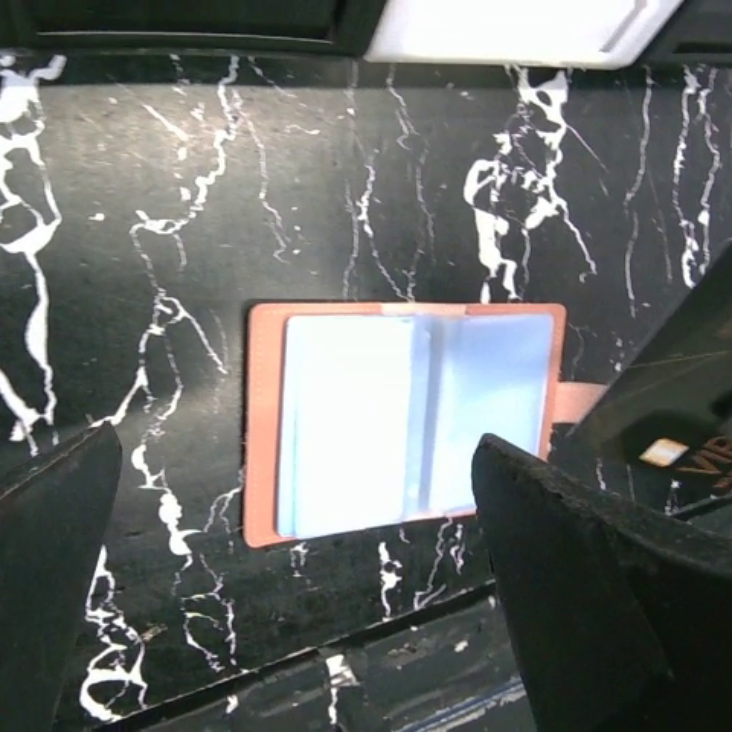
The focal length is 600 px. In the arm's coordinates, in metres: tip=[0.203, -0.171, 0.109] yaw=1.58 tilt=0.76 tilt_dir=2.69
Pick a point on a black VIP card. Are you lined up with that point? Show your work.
Black VIP card: at (726, 349)
Going straight down, the gripper lands at: (204, 371)
Gap right in the picture: about 0.115 m
Gap up in the picture: about 0.021 m
Picture right, in the arm's axes = (cos(yaw), sin(yaw)) = (cos(1.58), sin(1.58)) = (-0.009, 1.000)
Picture up, in the arm's axes = (-sin(yaw), cos(yaw)) = (-1.000, -0.009)
Move = gap right * picture right + gap up * picture up = 0.115 * (-0.009, 1.000) + 0.021 * (-1.000, -0.009) = (-0.022, 0.115) m
Goal = tip + move = (0.203, -0.171) + (-0.022, 0.115) = (0.181, -0.056) m
Length of the move = sqrt((-0.022)^2 + 0.115^2) = 0.117 m
Lined up (within 0.02 m)? 0.117 >= 0.02, so no
